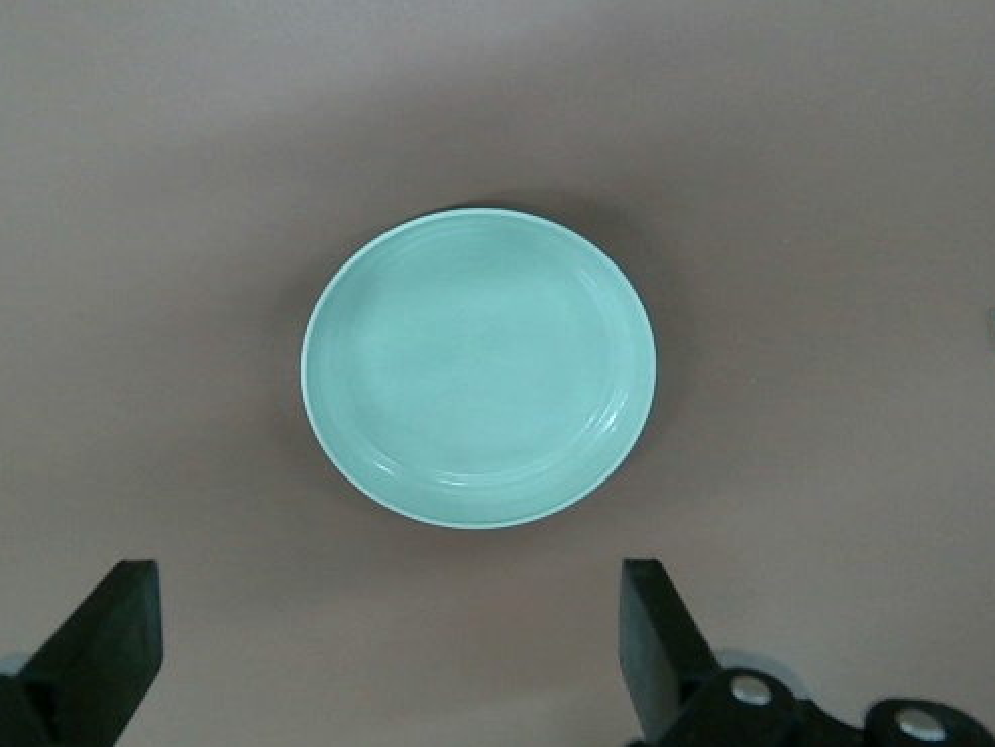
<question>I'm curious how wide the blue plate at 479,354 is.</question>
<answer>About 7.7 inches, judging by the image.</answer>
<question>distance camera the blue plate at 479,354</question>
<answer>The depth is 17.9 inches.</answer>
